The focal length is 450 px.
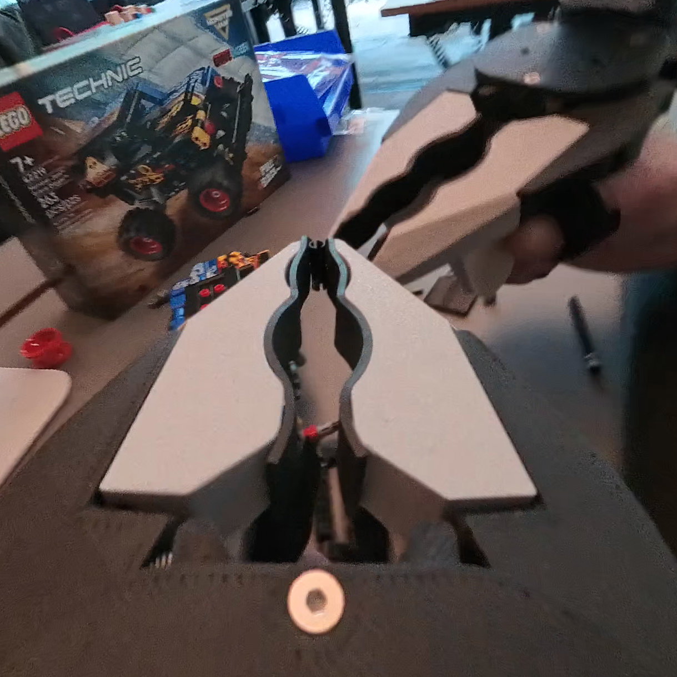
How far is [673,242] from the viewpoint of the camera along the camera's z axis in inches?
8.08

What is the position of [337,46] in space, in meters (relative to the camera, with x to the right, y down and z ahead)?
(-0.002, -0.427, 0.603)

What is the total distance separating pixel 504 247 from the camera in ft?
0.59

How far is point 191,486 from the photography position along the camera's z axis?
6.7cm

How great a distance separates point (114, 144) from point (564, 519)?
0.38 metres

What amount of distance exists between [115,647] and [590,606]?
0.05m

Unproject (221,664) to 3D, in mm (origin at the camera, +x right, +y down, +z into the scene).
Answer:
(-12, 32, 48)

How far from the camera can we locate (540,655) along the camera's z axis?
0.05 metres

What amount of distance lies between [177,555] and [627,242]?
0.22 m

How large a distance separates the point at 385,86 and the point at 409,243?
315.5cm

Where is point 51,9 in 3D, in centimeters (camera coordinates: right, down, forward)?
(-180.3, -208.4, 251.1)

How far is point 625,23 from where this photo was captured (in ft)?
0.56

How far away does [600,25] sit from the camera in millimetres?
176

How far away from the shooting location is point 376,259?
0.15m

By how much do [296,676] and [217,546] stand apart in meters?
0.02

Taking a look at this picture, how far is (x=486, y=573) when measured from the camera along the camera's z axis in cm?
5.6

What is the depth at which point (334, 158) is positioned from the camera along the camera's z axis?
53.0cm

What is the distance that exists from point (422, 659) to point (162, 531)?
1.38 inches
